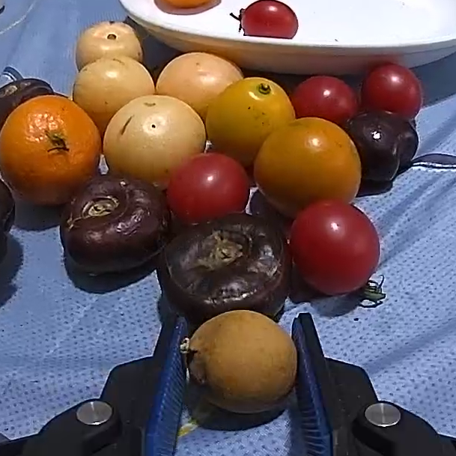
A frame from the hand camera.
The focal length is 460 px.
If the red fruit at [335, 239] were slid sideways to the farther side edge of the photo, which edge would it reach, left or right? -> Left.
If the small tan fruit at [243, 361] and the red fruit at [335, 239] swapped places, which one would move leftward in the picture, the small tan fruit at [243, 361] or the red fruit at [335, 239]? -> The red fruit.
